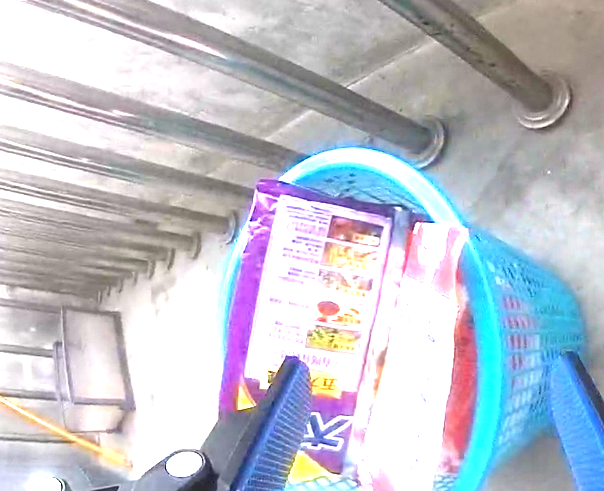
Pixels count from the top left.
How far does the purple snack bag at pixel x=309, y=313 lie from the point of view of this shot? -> 31.2 cm
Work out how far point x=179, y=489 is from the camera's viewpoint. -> 7.2 cm
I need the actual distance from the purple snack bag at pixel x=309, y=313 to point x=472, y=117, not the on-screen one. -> 34.1 cm
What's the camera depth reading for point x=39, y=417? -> 130.6 cm
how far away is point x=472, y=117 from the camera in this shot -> 52.5 cm
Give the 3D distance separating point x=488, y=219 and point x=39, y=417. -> 142.8 cm
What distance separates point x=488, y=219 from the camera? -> 48.9 cm
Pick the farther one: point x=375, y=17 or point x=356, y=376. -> point x=375, y=17
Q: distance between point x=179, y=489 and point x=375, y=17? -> 56.4 cm
